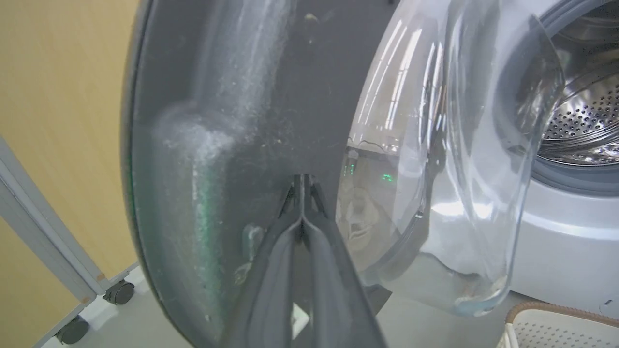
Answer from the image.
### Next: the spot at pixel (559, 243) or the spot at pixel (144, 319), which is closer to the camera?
the spot at pixel (559, 243)

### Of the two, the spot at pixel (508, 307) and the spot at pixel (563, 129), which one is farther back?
the spot at pixel (508, 307)

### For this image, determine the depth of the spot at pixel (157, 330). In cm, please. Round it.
57 cm

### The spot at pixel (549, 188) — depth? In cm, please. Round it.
41 cm

